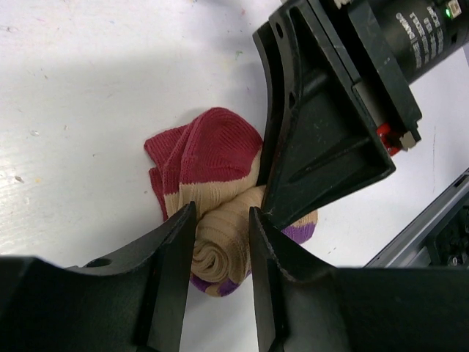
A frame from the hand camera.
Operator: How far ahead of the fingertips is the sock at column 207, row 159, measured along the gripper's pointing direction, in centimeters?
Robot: 4.0 centimetres
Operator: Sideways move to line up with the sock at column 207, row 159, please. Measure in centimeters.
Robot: 1.0 centimetres left
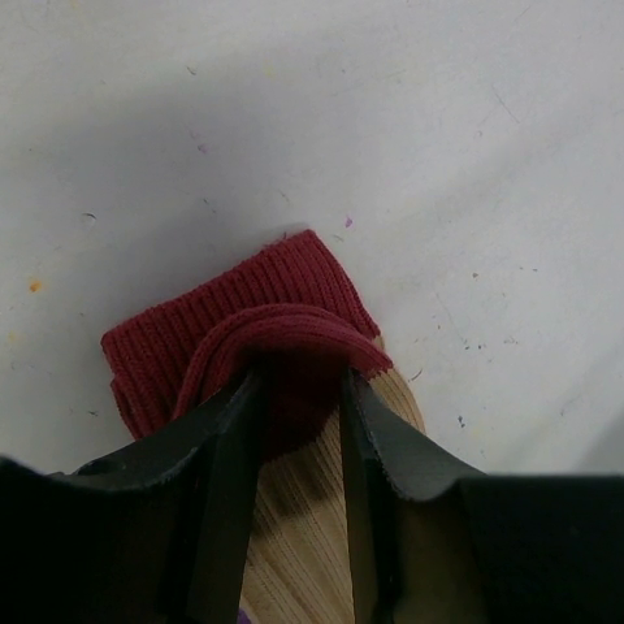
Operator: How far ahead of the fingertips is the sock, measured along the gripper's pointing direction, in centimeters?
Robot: 1.4 centimetres
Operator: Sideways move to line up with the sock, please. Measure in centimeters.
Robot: 0.4 centimetres left
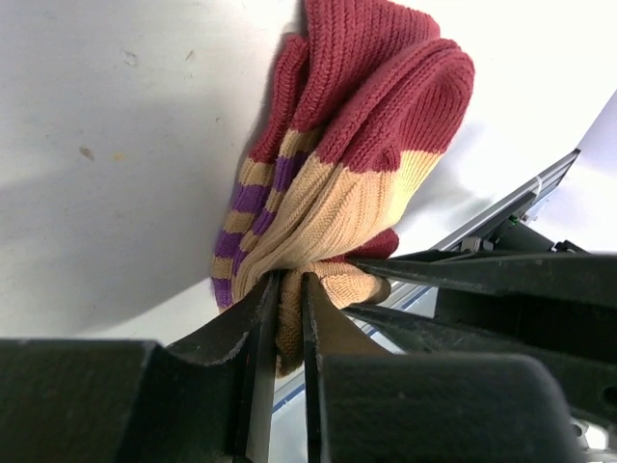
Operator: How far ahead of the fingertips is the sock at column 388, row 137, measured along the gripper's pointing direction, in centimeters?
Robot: 1.9 centimetres
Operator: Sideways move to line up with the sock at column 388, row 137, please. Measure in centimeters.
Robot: 3.2 centimetres right
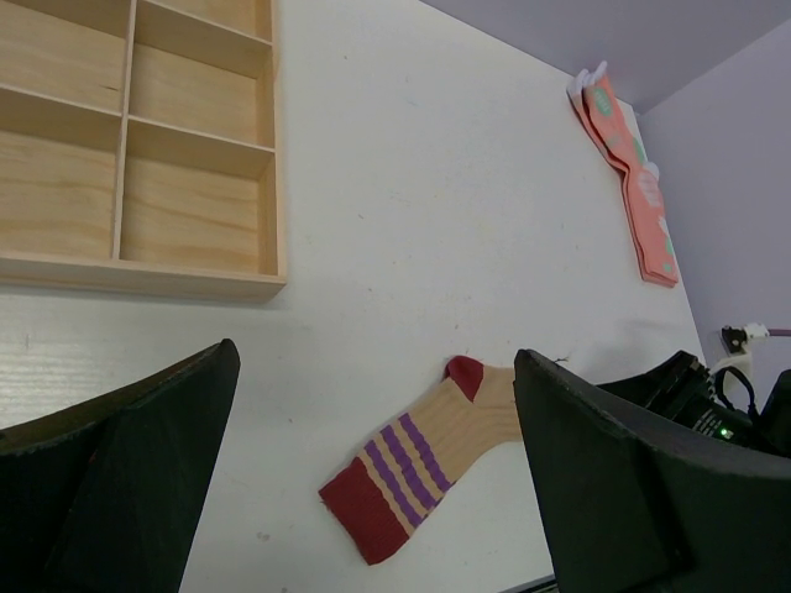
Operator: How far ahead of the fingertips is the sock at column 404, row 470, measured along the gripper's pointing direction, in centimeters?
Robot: 7.0 centimetres
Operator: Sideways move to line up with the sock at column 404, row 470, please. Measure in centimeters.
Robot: 1.4 centimetres right
